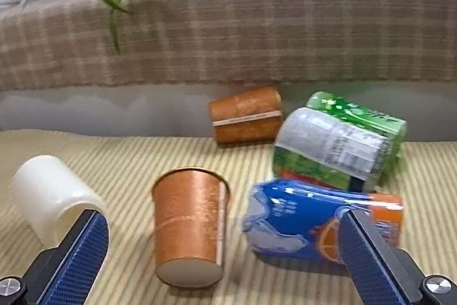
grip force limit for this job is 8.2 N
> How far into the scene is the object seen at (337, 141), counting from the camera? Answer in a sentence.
I'd say 303 mm.
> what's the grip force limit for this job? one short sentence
the grip force limit is 8.2 N.
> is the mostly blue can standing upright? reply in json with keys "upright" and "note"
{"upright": false, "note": "the blue can is lying on its side"}
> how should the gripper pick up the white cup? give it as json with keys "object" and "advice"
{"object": "white cup", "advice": "close gently around its sides, since it's tipped over and could roll or get squashed"}
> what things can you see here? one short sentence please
there are two orange-brown cups, a white cup, a few drink cans, a striped cloth and the gripper's two fingers.
